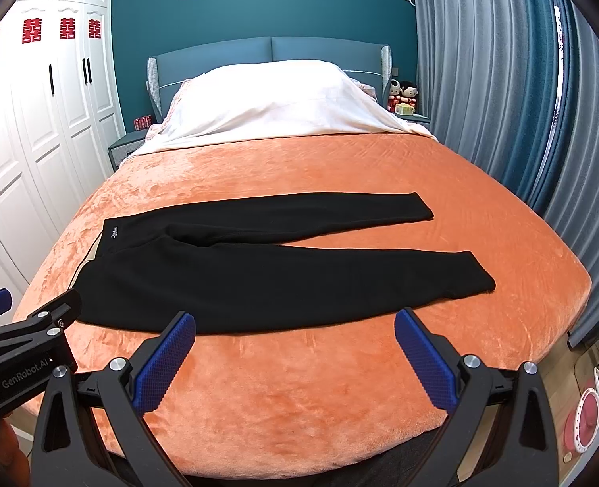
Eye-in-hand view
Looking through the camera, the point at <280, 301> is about 14.8 in away.
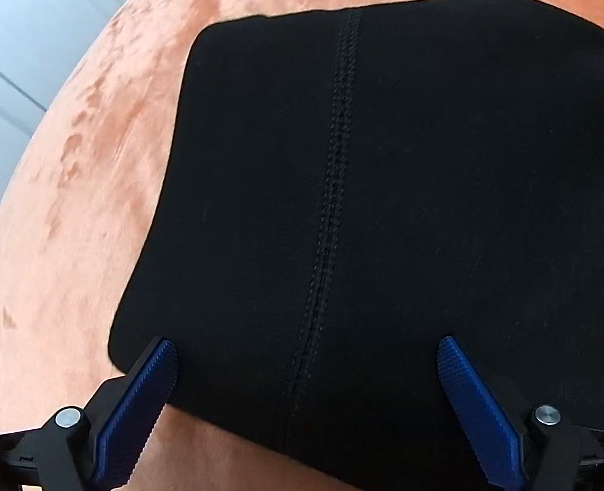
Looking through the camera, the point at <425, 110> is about 5.2 in away.
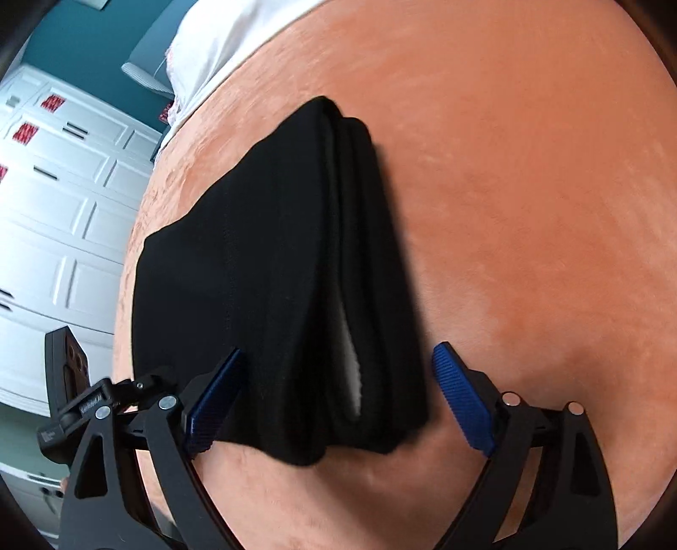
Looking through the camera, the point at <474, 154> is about 4.8 in away.
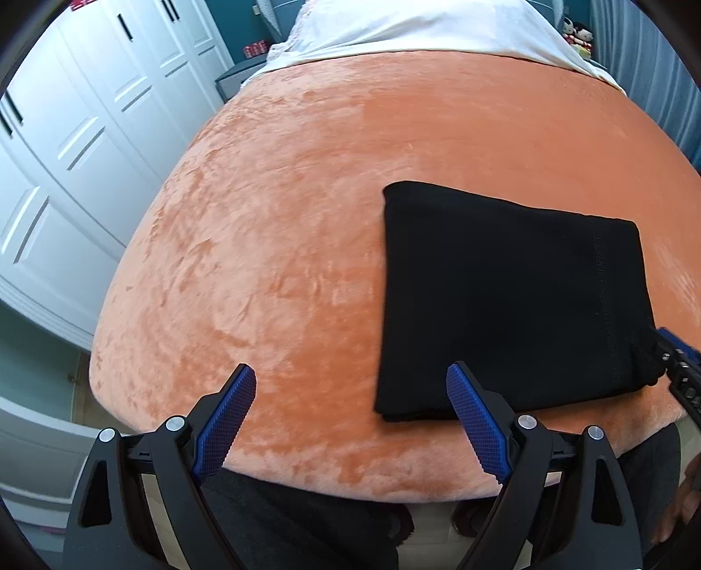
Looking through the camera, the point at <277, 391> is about 8.9 in away.
